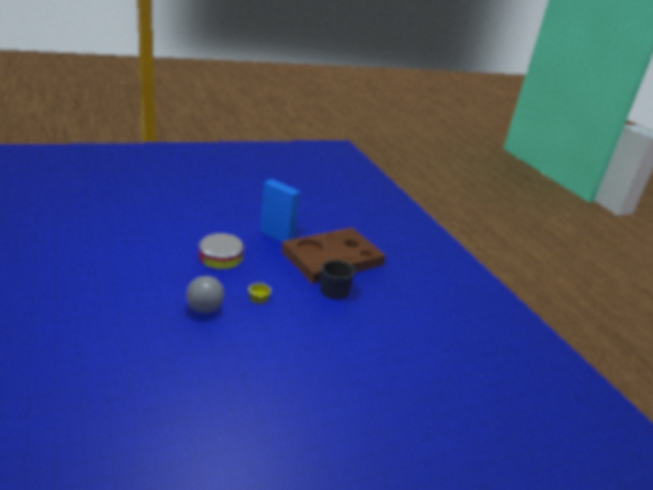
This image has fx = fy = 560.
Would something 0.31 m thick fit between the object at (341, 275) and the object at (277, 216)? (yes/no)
no
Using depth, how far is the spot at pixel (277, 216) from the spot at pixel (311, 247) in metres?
0.10
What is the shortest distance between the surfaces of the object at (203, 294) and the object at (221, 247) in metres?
0.09
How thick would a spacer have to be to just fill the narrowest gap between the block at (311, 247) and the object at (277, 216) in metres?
0.02
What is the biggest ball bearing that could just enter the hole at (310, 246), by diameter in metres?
0.05
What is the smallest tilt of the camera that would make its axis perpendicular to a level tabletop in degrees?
60
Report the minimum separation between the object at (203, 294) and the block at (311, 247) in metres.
0.18
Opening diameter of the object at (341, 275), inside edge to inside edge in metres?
0.06
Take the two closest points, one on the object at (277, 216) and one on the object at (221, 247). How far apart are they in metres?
0.10
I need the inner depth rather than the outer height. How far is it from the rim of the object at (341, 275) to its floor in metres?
0.04
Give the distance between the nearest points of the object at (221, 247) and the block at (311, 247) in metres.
0.08
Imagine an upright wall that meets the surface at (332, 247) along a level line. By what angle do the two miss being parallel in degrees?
88
